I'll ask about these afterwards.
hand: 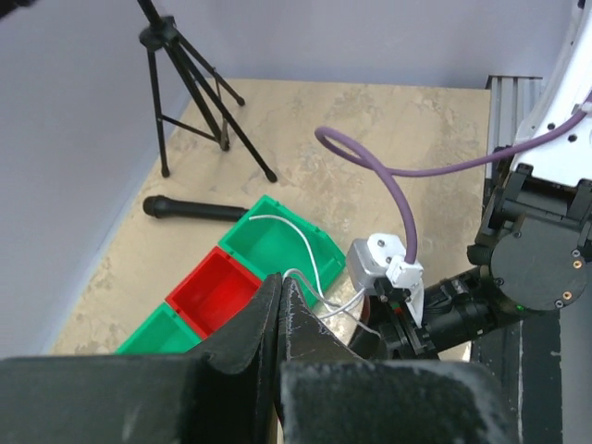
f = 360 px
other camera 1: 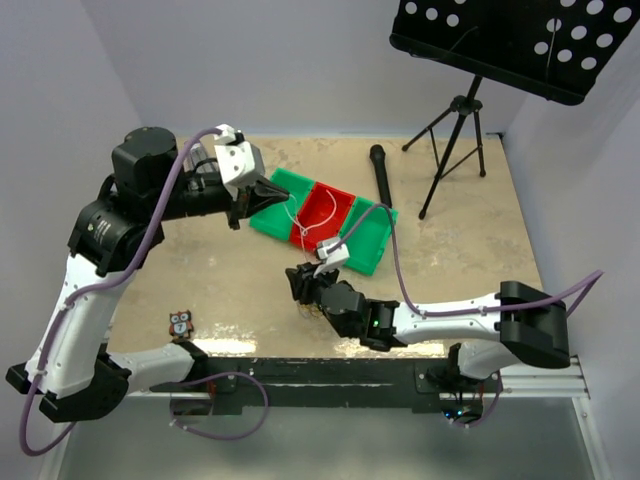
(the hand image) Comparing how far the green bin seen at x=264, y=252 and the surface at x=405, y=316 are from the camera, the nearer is the surface at x=405, y=316.
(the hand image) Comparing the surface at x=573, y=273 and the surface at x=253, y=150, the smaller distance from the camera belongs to the surface at x=573, y=273.
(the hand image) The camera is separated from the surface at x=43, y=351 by 66 cm.
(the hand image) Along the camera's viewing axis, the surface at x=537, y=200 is 28 cm out.
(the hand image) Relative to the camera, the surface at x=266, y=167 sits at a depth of 71 cm.
